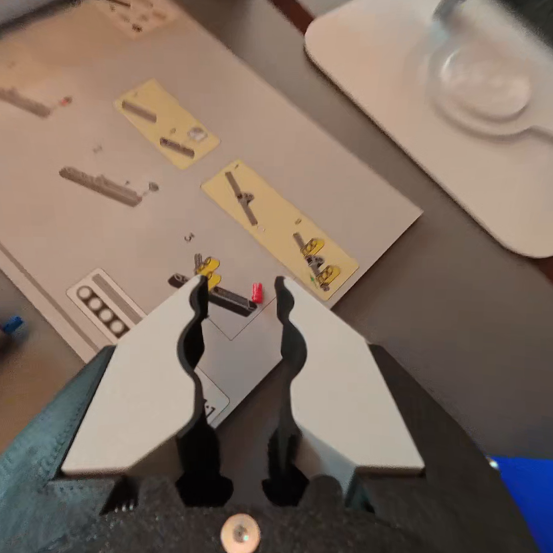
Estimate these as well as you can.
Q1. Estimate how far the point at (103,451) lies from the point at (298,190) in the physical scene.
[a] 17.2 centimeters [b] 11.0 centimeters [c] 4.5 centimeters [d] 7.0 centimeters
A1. a

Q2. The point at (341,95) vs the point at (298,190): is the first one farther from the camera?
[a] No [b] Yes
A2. b

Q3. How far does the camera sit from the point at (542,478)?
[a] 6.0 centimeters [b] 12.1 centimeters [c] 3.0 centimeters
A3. b

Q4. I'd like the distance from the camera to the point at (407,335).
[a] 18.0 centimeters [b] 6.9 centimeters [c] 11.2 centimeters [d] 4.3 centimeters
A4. a

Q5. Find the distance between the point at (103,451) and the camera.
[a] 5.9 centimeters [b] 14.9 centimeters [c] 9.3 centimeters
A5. a

